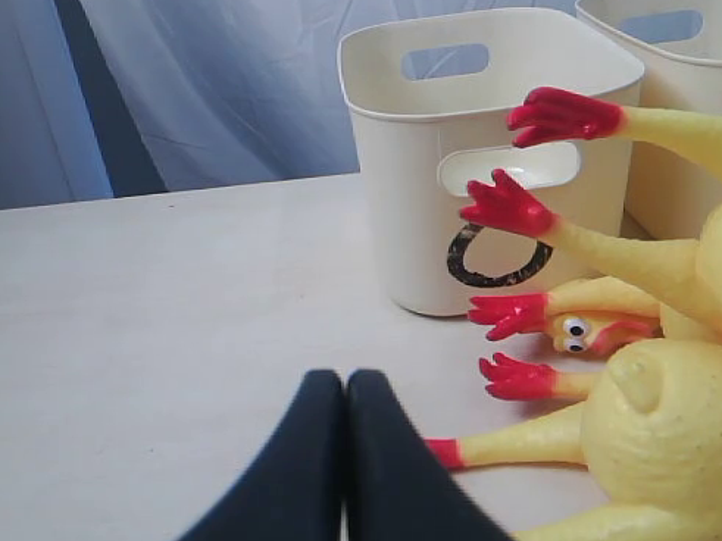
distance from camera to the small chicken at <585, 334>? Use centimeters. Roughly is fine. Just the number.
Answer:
42
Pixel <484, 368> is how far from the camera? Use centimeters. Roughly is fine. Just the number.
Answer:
41
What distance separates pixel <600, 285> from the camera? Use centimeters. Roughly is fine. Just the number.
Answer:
43
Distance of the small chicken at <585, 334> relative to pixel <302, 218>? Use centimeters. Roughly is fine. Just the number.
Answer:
28
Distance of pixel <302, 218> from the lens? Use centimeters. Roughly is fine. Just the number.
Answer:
63
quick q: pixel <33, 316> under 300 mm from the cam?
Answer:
nope
